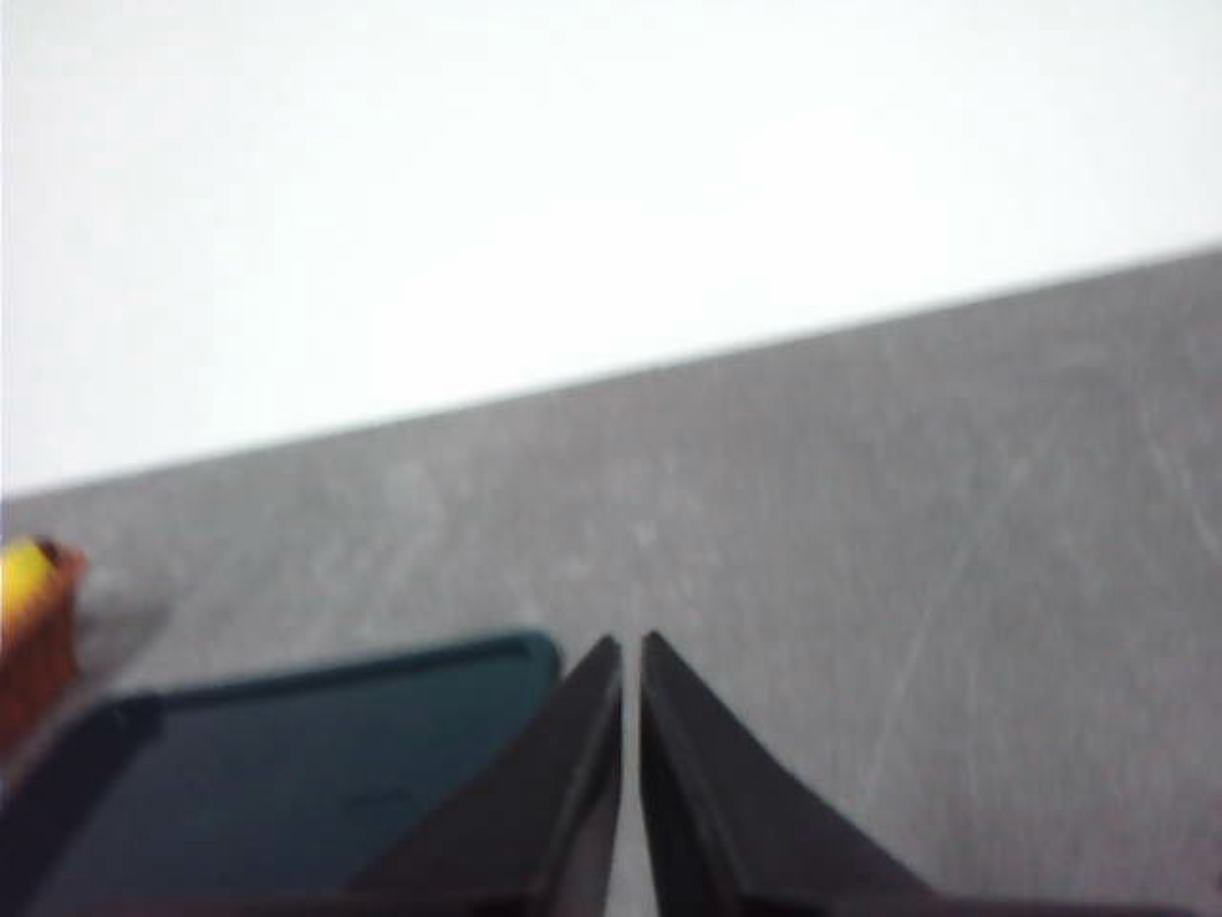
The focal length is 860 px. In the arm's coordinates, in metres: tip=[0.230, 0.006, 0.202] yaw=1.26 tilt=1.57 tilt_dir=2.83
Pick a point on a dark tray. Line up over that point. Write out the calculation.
Dark tray: pixel (289, 767)
Spot straight below the gripper: below the image
Offset right in the image ≈ -0.200 m
Offset up in the image ≈ 0.212 m
Image right, in the arm's axes = (cos(yaw), sin(yaw)) = (cos(1.26), sin(1.26)) = (0.306, 0.952)
Image up, in the arm's axes = (-sin(yaw), cos(yaw)) = (-0.952, 0.306)
Move = offset right × image right + offset up × image up = -0.200 × (0.306, 0.952) + 0.212 × (-0.952, 0.306) = (-0.263, -0.126) m
Target = tip + move = (0.230, 0.006) + (-0.263, -0.126) = (-0.033, -0.120) m
Length of the move = √((-0.263)² + (-0.126)²) = 0.292 m
Lined up before moving (within 0.02 m)? 0.292 ≥ 0.02, so no
